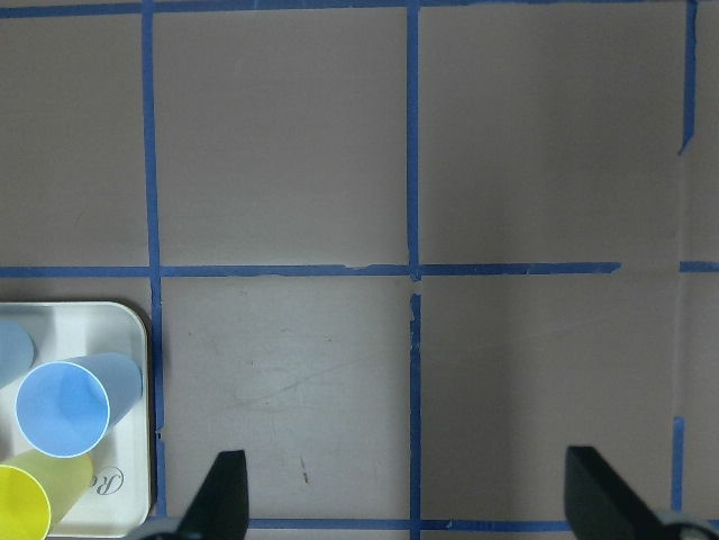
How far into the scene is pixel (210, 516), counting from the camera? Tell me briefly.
4.5 inches or so.
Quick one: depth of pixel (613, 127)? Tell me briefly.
About 18.2 inches from the camera.
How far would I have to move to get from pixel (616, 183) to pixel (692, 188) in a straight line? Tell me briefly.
About 2.7 inches, straight-line.
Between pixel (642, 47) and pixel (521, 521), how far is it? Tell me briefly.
~17.4 inches
